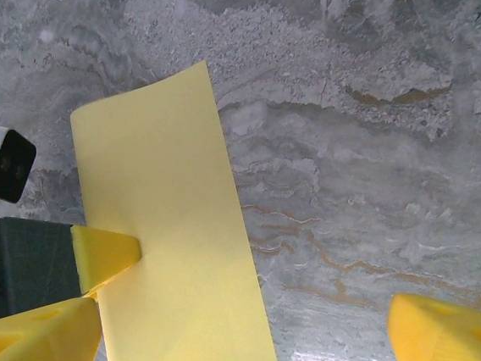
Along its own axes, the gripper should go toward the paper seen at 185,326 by 3.3 centimeters to the left and 8.5 centimeters down.
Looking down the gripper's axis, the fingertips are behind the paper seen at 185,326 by 7.1 centimeters.
